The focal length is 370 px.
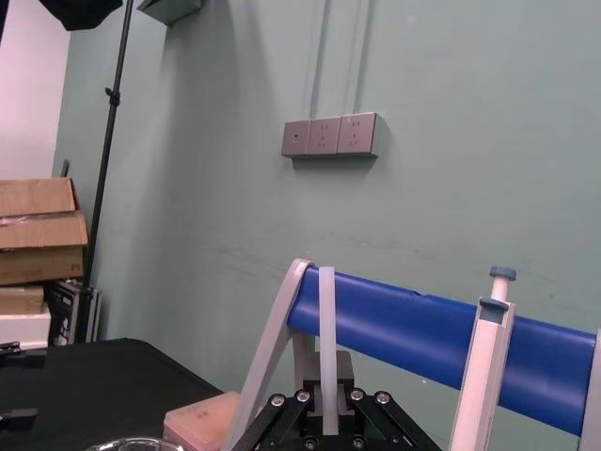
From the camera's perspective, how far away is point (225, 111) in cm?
119.4

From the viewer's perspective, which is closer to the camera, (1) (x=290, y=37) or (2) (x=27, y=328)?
(1) (x=290, y=37)

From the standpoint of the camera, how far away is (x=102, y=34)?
79.54 inches

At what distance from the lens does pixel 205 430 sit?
438 mm

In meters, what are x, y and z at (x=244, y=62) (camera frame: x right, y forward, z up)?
(-0.175, 1.154, 0.505)

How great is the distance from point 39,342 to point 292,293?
1.564 metres

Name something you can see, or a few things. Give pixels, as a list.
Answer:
- rod (327, 320)

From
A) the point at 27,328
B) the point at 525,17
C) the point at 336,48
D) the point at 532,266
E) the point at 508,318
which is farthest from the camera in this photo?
the point at 27,328

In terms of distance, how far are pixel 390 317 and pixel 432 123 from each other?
0.525m

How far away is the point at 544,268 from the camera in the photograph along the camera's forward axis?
0.591 m

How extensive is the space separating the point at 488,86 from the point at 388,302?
534mm

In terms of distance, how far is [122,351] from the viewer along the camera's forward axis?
0.754m

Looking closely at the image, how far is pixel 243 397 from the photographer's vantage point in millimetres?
382

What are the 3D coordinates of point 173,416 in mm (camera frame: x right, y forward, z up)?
(-158, 456, -238)

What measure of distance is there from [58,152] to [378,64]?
7.515ft

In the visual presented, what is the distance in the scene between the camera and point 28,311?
4.950 feet

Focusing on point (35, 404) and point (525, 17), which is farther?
point (525, 17)

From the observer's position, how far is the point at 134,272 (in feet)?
4.926
